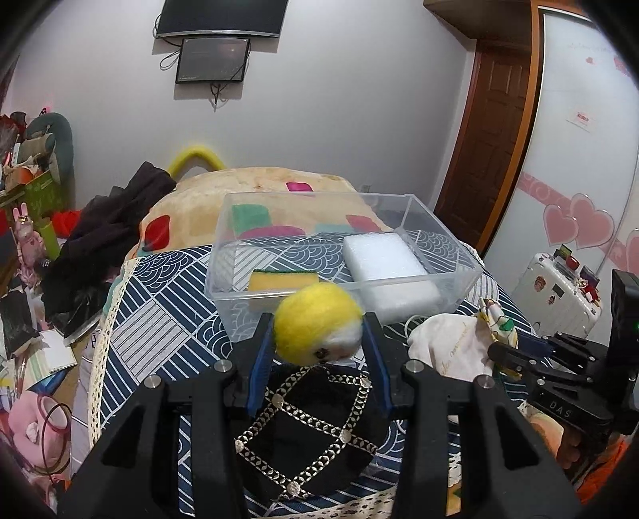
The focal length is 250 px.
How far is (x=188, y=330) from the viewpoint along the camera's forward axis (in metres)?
0.206

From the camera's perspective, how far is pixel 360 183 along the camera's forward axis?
6.166 ft

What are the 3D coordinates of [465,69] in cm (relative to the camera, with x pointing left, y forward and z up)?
(-135.4, 148.0, 176.4)

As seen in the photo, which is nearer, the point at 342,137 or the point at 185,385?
the point at 185,385

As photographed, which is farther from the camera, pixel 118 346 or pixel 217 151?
pixel 217 151

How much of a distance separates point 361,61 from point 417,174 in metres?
1.141

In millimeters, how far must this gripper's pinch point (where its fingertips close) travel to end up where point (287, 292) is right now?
47

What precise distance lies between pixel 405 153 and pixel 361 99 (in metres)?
0.633

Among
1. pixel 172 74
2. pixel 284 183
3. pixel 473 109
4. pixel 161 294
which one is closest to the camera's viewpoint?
pixel 161 294

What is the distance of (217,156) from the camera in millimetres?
1337

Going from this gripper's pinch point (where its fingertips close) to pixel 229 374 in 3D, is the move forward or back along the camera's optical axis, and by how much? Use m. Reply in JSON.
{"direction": "back", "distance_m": 0.059}

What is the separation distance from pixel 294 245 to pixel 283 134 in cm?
135.6

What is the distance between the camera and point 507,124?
1.304 meters

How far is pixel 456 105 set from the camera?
1.716m

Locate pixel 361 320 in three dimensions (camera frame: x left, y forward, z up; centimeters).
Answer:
(-2.0, 11.4, -3.0)

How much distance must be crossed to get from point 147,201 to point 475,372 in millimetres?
829

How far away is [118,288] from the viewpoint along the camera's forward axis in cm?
22.5

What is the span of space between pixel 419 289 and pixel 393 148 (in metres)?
1.894

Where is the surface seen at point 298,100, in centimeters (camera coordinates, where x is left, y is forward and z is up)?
(13.6, 131.9, 99.0)

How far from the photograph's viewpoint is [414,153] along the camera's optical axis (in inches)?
74.43

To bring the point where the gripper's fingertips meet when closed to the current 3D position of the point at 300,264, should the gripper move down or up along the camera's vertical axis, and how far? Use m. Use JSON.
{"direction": "up", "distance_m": 0.027}

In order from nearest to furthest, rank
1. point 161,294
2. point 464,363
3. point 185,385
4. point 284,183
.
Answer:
point 185,385 → point 464,363 → point 161,294 → point 284,183

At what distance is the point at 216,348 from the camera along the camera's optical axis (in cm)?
19.8

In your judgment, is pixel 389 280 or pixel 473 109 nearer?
pixel 389 280

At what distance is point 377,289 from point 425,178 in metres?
2.279

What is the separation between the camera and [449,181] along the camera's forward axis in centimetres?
202.1

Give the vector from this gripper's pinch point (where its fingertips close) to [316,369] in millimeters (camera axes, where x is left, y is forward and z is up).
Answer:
(2, 31, -44)
